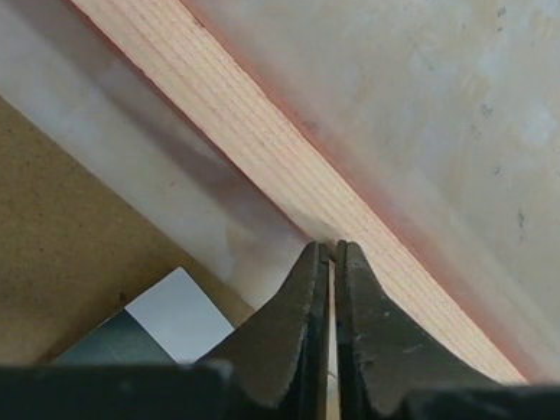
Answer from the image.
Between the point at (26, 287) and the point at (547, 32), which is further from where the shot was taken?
point at (547, 32)
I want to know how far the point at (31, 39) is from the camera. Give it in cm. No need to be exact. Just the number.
14
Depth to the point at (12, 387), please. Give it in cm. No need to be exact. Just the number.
3
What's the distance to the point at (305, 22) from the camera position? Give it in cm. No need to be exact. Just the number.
15
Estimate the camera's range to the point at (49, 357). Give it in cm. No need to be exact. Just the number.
15
